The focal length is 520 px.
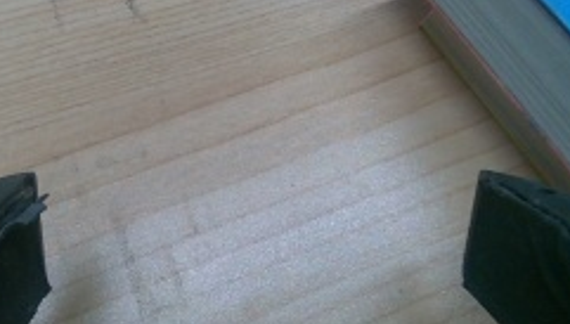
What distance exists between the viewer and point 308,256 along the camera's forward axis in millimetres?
116

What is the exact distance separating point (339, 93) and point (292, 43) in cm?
1.9

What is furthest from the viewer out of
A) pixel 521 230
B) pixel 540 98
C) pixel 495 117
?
pixel 495 117

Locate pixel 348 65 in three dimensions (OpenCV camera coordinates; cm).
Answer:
(1.6, -2.6, 14.0)

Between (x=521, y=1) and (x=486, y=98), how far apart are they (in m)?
0.032

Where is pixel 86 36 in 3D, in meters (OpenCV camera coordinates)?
(-0.054, -0.034, 0.134)

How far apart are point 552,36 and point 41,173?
0.367ft

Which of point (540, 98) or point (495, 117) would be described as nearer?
point (540, 98)

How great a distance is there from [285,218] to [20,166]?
2.54 inches

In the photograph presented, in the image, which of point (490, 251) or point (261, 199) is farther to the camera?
point (261, 199)

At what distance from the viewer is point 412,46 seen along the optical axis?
5.74 inches

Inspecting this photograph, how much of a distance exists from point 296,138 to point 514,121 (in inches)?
2.01

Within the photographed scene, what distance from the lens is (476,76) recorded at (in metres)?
0.137

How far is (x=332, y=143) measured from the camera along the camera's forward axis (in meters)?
0.129

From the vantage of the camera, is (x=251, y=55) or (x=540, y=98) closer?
(x=540, y=98)

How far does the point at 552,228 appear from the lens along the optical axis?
0.080m

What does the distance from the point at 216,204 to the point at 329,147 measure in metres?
0.031

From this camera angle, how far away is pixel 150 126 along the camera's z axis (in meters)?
0.125

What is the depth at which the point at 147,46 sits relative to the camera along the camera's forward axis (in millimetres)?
135

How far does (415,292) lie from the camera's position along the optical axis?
0.380 ft

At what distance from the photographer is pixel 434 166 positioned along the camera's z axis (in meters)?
0.130

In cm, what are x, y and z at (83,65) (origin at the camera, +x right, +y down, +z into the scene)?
(-5.3, -2.6, 13.0)

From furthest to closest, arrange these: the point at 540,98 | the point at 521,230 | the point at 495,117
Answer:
the point at 495,117, the point at 540,98, the point at 521,230
